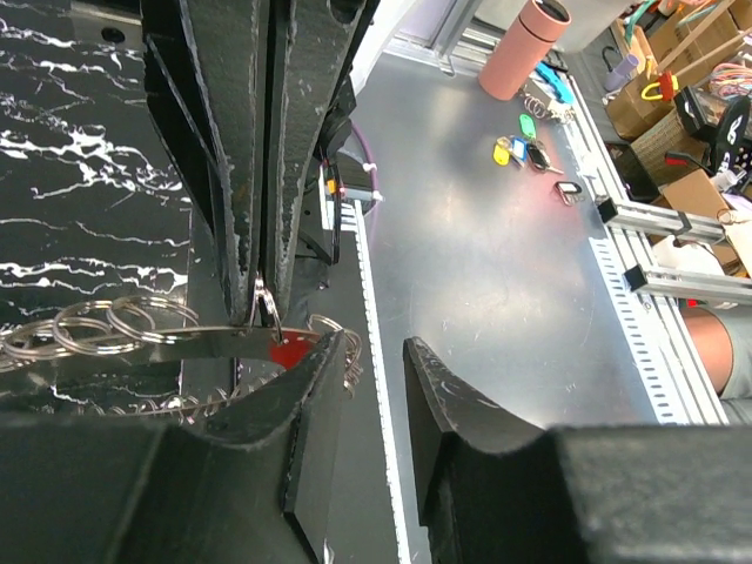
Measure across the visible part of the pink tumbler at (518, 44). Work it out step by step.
Real size: about 6.2 cm
Endpoints: (504, 35), (540, 59)
Size in pixels = sqrt((540 - 504)^2 + (59 - 35)^2) = 43 px
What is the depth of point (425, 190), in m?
0.55
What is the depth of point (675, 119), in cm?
219.7
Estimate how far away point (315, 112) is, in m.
0.10
